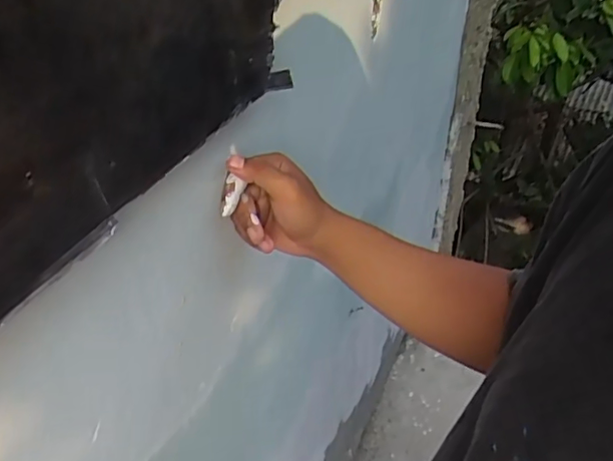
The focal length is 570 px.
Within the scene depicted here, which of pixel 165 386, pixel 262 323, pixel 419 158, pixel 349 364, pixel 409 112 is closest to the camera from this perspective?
pixel 165 386

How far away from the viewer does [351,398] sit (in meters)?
1.336

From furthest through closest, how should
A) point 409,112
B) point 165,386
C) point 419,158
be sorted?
point 419,158
point 409,112
point 165,386

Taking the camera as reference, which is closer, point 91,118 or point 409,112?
point 91,118

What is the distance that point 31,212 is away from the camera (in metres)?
0.281

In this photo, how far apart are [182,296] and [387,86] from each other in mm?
859

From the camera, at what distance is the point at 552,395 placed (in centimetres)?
28.0

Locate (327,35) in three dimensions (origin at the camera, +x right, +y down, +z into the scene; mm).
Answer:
(27, -256, 753)

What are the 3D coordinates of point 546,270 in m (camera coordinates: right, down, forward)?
(0.149, 0.025, 0.357)

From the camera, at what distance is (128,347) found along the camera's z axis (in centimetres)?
44.5

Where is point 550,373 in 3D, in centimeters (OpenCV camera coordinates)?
(12.2, 7.1, 28.6)

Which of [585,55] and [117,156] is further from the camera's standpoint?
[585,55]

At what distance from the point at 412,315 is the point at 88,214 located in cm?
32.2

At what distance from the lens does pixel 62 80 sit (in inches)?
11.03

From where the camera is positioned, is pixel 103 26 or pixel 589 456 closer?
pixel 589 456

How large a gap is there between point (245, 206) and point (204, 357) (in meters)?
0.171

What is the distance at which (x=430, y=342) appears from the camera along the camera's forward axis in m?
0.542

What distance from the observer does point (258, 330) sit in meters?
0.695

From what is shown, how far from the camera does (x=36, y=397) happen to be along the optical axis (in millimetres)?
363

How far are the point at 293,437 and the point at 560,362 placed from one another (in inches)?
29.45

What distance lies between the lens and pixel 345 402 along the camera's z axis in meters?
1.295

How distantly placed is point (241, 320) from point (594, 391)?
43.6 cm

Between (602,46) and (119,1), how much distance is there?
7.626ft
